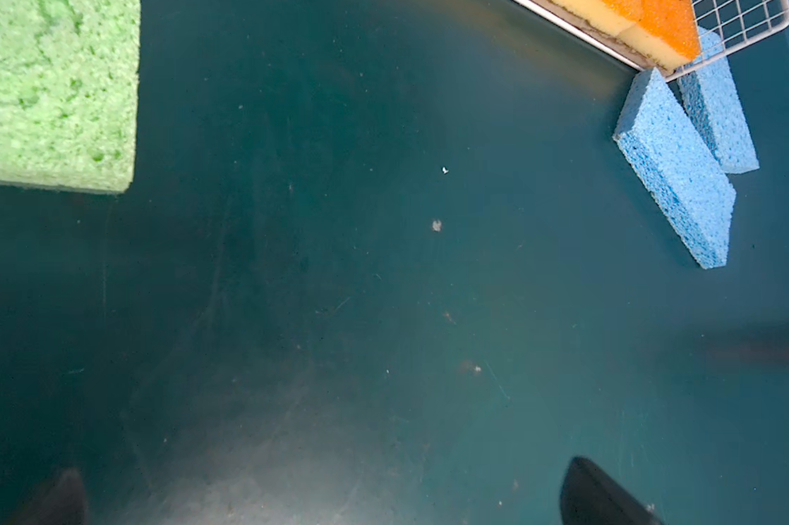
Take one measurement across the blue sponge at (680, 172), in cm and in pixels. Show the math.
Physical span: about 12.4 cm
Endpoints: (629, 93), (728, 246)
Apparent span = sqrt((728 - 629)^2 + (246 - 93)^2) = 182 px
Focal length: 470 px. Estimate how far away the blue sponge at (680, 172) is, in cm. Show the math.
Depth = focal length * physical span / apparent span = 470 * 12.4 / 182 = 32.0 cm
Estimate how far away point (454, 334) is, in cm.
20.6
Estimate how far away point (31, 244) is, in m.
0.134
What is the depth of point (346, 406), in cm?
17.2
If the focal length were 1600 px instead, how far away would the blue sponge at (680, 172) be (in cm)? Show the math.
Depth = focal length * physical span / apparent span = 1600 * 12.4 / 182 = 109.0 cm
